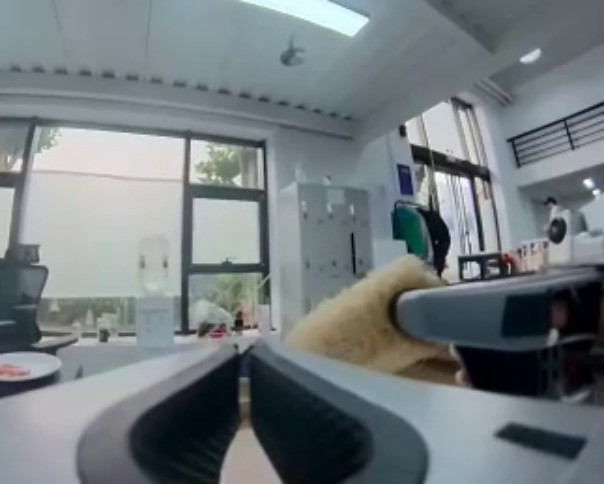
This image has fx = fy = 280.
How far away from the viewer does pixel column 68, row 56 sit?
1) 0.79 meters
2) 1.56 meters
2) 1.56 meters

What distance is pixel column 399, row 139 from the camera at?
1) 3.89 meters
2) 1.10 meters
3) 2.07 meters
1) 3.89 meters

How far off is pixel column 17, row 206 from pixel column 159, row 281?
1) 0.84 meters
2) 1.63 meters
2) 1.63 meters

What's the depth to pixel column 17, row 206?
1) 1.80 meters
2) 3.20 meters
1) 1.80 meters

Estimate how far from the lens pixel column 118, row 298 is.
1) 2.32 meters
2) 4.71 meters
1) 2.32 meters

Judging from the image, how far is pixel column 341, row 264 from pixel column 68, row 56?
1) 3.10 meters
2) 1.51 meters
3) 0.73 meters
4) 0.36 meters
1) 3.10 meters

Any idea how far pixel column 399, row 139 is from pixel column 118, row 298?
1) 2.10 meters
2) 4.06 meters
2) 4.06 meters

